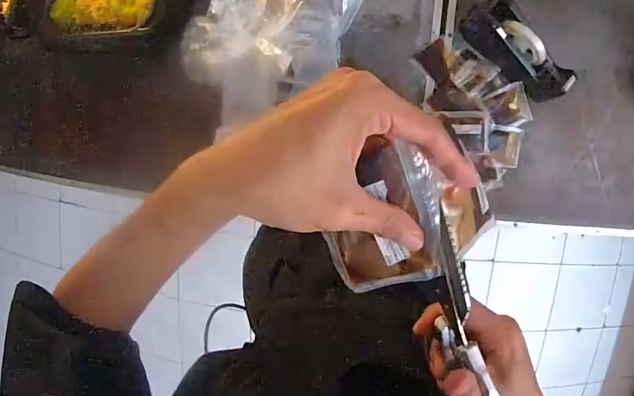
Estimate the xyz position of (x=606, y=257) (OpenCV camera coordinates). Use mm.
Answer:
(1211, 282, 1512)

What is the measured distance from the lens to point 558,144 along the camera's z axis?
2.230 ft

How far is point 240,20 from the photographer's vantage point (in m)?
0.576

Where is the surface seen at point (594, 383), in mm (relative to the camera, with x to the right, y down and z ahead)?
(1244, 922, 1573)

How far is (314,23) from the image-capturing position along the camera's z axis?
615 millimetres

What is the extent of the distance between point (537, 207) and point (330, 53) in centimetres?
45.2

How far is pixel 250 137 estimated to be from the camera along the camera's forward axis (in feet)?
0.663

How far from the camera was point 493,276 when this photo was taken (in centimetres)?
153.7

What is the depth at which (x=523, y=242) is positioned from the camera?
59.46 inches

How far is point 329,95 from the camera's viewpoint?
196 mm

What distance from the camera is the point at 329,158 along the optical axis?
0.203 meters

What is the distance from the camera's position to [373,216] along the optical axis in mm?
223

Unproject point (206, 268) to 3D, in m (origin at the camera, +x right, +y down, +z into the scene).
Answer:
(-0.437, 0.277, 1.632)
